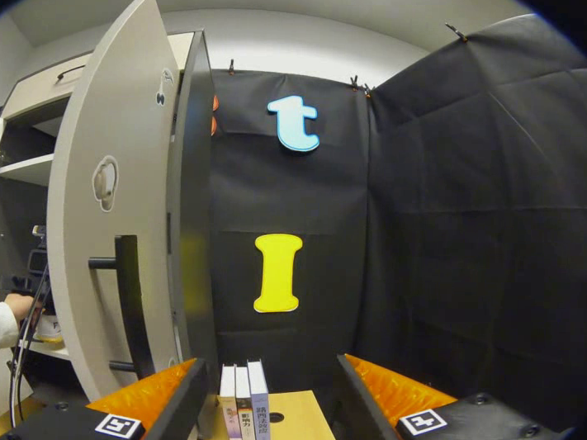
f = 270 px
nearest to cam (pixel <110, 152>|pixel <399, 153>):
pixel <110, 152>
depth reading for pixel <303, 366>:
37.7 in
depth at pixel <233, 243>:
36.0 in
